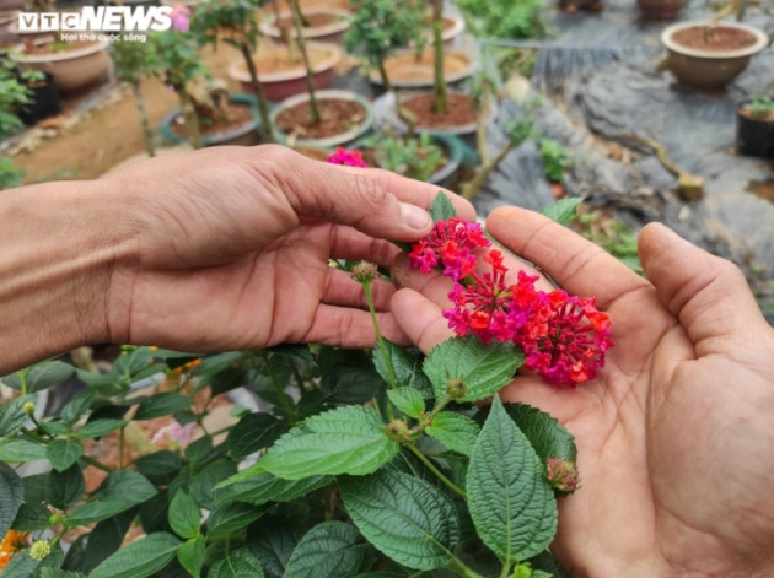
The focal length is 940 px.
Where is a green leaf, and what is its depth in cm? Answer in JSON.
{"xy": [509, 491], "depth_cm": 40.0}
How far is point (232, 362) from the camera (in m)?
0.574
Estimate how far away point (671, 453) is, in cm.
45.4
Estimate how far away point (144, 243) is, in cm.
52.6
